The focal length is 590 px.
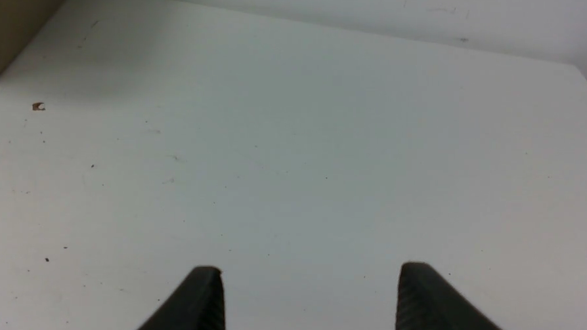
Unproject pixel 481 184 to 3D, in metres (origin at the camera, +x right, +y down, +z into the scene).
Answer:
(0.131, 0.014, 0.416)

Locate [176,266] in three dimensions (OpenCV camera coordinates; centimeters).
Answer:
(-6.1, 5.3, 31.3)

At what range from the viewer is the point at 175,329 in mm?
90

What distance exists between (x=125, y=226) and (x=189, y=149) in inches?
3.20

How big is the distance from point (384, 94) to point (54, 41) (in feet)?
0.879

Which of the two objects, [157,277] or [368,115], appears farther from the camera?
[368,115]

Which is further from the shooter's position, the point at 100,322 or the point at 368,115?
the point at 368,115

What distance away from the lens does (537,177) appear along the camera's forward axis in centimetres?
43.4

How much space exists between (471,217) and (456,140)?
0.089 meters

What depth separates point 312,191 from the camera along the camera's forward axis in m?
0.378

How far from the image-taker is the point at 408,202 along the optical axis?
387mm

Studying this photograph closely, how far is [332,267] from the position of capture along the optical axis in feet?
1.085

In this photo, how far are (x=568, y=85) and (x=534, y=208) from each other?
215mm

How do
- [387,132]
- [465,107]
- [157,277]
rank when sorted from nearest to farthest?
[157,277] → [387,132] → [465,107]

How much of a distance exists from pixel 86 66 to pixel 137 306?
22.9 centimetres

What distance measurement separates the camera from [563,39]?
586 millimetres

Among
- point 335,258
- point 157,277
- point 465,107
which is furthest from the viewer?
point 465,107

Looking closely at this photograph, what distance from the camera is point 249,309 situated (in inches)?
11.74

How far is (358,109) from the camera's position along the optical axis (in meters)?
0.465

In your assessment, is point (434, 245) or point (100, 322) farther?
point (434, 245)

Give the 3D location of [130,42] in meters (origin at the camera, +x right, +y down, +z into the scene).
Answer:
(-0.134, -0.101, 0.490)

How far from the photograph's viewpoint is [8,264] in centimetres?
29.5

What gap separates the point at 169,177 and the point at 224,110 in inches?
3.43
